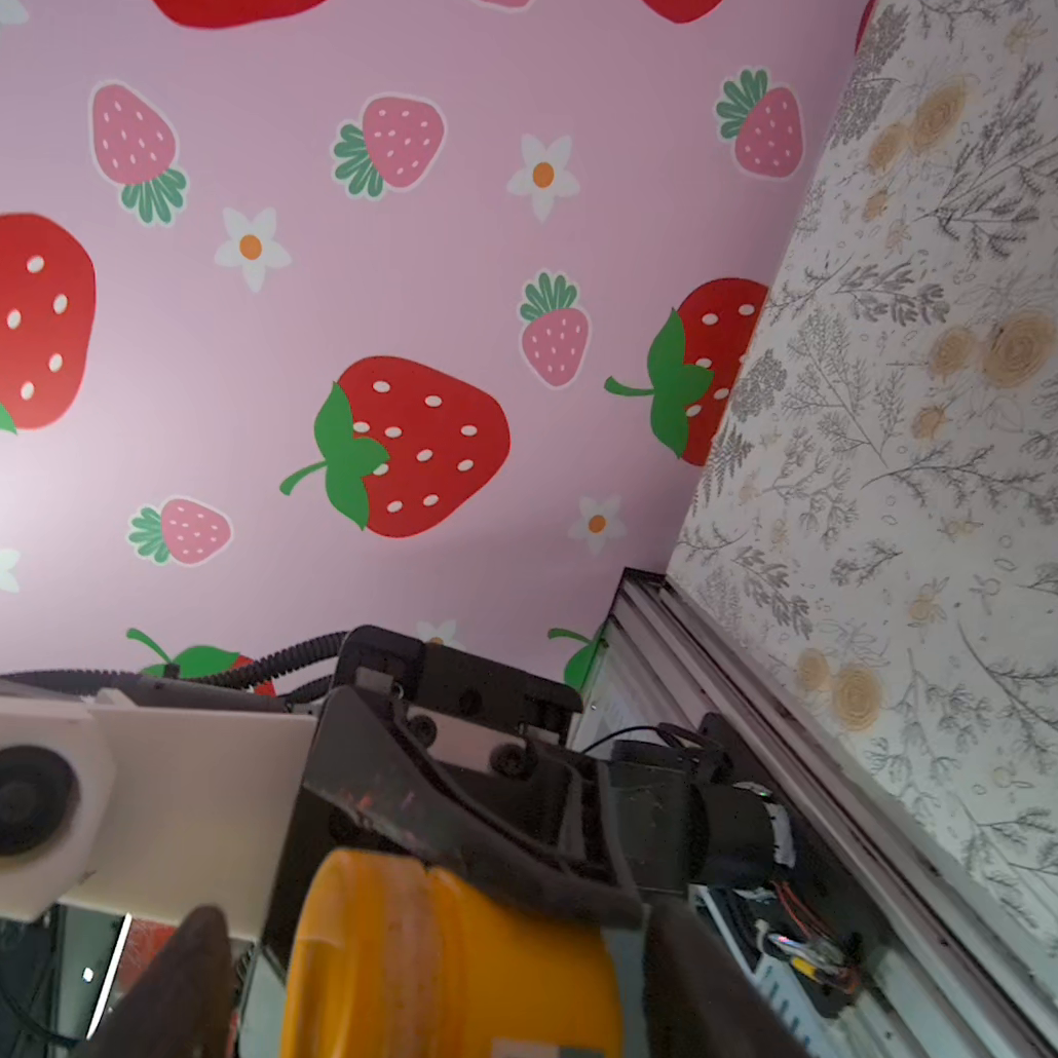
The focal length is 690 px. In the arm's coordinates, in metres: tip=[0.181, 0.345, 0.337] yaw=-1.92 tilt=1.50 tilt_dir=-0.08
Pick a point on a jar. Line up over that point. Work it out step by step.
Jar: pixel (451, 1017)
Spot straight below the gripper: (436, 948)
Error right in the image ~ 0.015 m
Error up in the image ~ -0.013 m
Image right, in the arm's axes = (cos(yaw), sin(yaw)) = (cos(-1.92), sin(-1.92)) = (-0.342, -0.940)
Image up, in the arm's axes = (-sin(yaw), cos(yaw)) = (0.940, -0.342)
Move = error right * image right + error up * image up = 0.015 * (-0.342, -0.940) + (-0.013) * (0.940, -0.342) = (-0.017, -0.010) m
New position = tip + move = (0.181, 0.345) + (-0.017, -0.010) = (0.164, 0.335) m
Length of the move = sqrt((-0.017)**2 + (-0.010)**2) = 0.01972 m
Lined up before the move (within 0.02 m)? 0.01972 < 0.02, so yes
